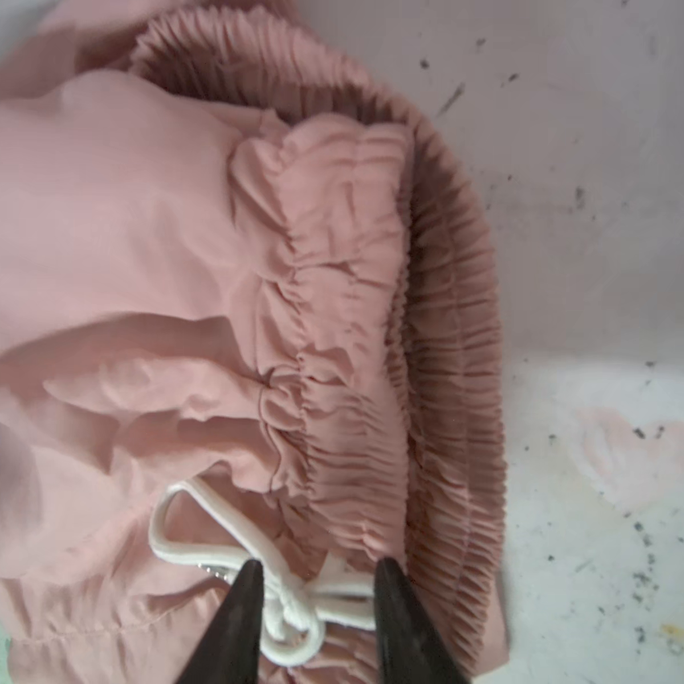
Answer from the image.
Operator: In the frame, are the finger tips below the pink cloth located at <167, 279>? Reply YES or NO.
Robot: YES
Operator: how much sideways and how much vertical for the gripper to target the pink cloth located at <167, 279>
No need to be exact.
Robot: 41 mm left, then 59 mm up
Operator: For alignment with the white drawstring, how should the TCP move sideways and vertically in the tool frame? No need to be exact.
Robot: 6 mm right, then 19 mm down
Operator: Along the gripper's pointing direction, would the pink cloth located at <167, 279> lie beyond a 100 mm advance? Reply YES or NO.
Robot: NO
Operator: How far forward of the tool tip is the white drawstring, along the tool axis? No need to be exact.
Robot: 9 mm
